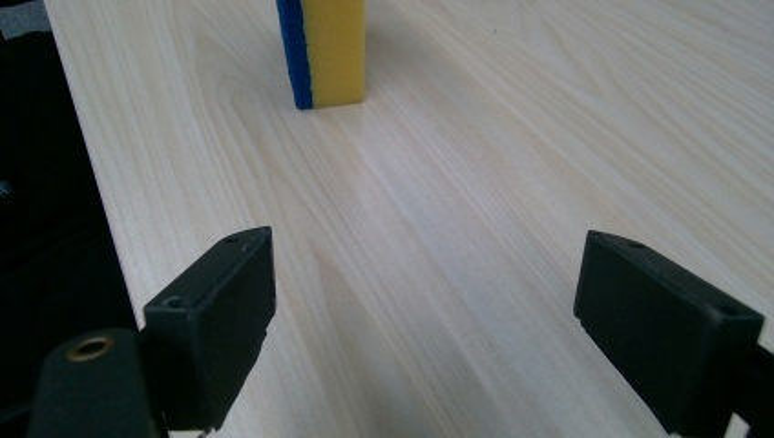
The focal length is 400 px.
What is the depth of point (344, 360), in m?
0.138
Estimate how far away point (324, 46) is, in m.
0.170
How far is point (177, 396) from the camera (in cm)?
6.5
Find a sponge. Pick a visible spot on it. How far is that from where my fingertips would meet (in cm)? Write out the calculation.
Where the fingertips would meet: at (417, 249), depth ~ 11.2 cm
Sponge: at (320, 22), depth ~ 16.1 cm
Forward = object depth - fingertip depth = 16.1 - 11.2 = 4.9 cm
Right of the fingertips ~ -3.6 cm
Down from the fingertips ~ -8.9 cm
Straight-line distance = sqrt(forward**2 + right**2 + down**2) = sqrt(4.9**2 + (-3.6)**2 + (-8.9)**2) = 10.8 cm
